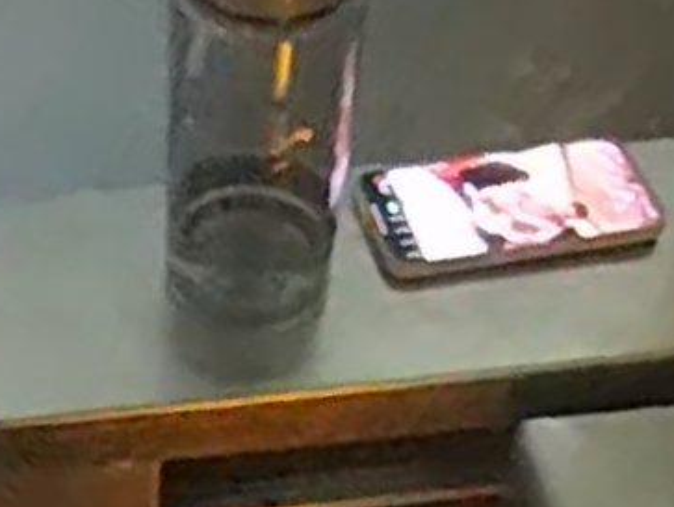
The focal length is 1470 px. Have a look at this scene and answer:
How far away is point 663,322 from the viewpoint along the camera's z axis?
2.926ft

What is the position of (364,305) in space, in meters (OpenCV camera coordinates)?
(0.015, 0.028, 0.792)

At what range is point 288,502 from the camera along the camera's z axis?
84.3 cm

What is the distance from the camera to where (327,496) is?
33.23 inches

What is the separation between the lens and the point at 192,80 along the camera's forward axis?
711mm

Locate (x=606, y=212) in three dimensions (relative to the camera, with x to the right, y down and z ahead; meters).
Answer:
(0.150, -0.022, 0.844)

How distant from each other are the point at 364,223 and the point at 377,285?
42mm

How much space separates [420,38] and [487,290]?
0.56 meters

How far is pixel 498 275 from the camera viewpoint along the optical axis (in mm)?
820

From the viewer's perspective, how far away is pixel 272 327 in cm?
79.5

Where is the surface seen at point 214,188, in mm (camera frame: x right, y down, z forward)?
(-63, -34, 758)

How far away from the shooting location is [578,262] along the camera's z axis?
831mm

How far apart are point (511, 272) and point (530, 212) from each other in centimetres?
3.9

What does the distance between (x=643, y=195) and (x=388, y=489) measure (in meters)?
0.22

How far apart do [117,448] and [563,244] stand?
0.889 feet

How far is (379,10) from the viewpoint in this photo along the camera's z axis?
1.32 meters

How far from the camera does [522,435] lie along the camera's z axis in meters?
0.78
